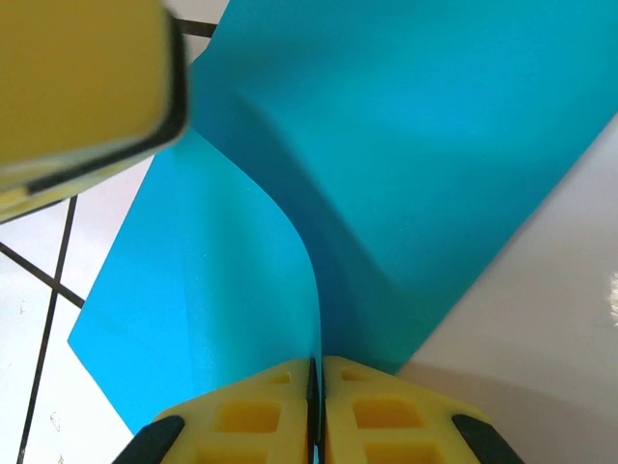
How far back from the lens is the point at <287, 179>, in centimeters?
9.7 cm
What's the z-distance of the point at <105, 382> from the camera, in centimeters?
13.4 cm
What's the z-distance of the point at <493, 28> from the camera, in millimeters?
74 mm
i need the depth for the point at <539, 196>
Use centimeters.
7.3 cm
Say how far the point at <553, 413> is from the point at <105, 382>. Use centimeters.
13.5 cm
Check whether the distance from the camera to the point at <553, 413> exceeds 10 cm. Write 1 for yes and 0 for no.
0
